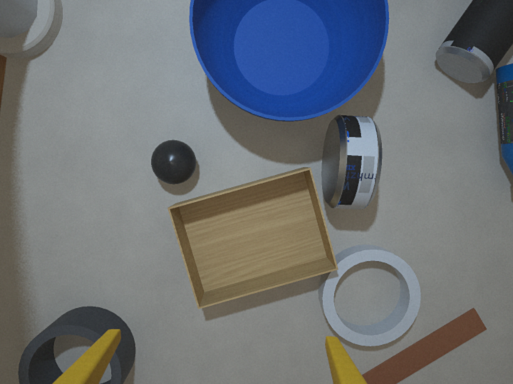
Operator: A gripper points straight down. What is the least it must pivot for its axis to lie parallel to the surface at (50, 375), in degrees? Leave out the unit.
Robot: 0
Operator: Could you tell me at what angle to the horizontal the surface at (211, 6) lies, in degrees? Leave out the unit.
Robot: 68
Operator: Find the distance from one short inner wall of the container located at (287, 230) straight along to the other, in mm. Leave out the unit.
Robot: 132
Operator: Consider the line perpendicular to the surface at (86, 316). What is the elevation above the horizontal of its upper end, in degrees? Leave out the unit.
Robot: 0
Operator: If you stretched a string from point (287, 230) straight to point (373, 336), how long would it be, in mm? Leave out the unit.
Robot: 136
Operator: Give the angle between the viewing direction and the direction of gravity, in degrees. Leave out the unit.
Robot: 4
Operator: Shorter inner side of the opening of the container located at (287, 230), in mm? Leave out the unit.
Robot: 95
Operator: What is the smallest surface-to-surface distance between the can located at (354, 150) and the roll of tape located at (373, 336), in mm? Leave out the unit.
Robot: 46
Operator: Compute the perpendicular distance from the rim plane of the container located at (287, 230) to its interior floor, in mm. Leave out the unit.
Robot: 43
